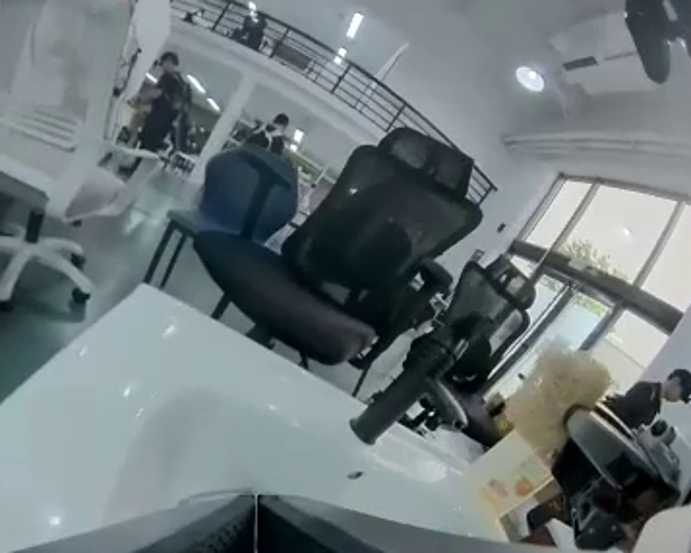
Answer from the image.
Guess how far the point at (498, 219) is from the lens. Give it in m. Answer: ~5.95 metres
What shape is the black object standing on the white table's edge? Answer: It looks like a long cylinder.
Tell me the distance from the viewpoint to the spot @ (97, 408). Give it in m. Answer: ~0.14 metres
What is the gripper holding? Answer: Nothing that can be seen
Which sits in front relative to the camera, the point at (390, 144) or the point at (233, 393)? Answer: the point at (233, 393)
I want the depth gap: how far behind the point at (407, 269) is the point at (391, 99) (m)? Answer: ~4.56 metres
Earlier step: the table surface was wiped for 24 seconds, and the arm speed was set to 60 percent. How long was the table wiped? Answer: The table was wiped for 24 seconds.
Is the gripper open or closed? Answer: It looks closed
